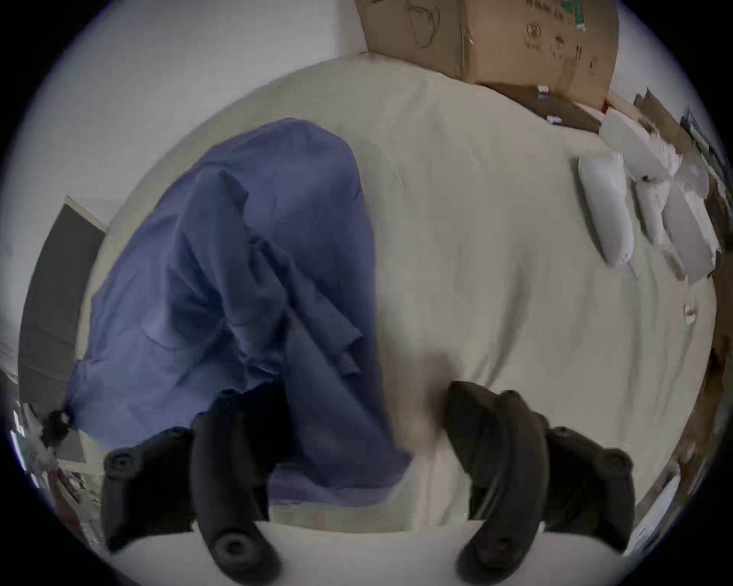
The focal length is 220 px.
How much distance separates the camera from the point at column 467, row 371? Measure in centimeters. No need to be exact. 10 centimeters.
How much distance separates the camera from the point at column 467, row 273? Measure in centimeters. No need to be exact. 11 centimeters.
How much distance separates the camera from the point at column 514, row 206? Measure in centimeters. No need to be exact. 12 centimeters.
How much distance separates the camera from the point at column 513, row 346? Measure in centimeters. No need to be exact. 9 centimeters.
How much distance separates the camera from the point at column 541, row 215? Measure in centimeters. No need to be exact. 11 centimeters.
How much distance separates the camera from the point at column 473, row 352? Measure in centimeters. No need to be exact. 10 centimeters.
